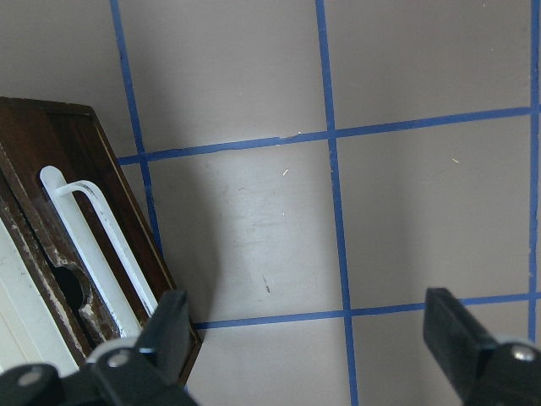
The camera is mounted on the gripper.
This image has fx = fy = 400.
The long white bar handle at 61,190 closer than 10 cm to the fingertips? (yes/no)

no

